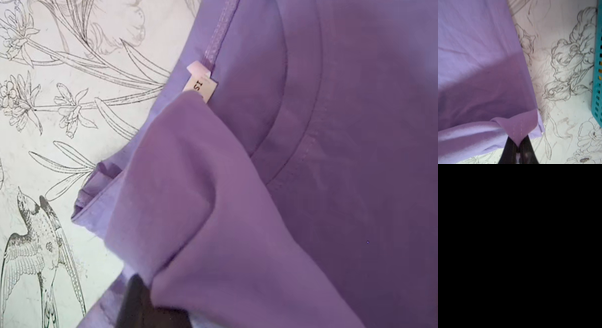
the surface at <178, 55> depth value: 205 millimeters
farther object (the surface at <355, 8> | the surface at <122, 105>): the surface at <122, 105>
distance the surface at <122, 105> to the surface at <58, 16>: 83 millimeters
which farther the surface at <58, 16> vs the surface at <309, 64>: the surface at <58, 16>
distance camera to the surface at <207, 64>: 199 millimeters
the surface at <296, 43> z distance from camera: 184 millimeters
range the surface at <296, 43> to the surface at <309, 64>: 12 millimeters
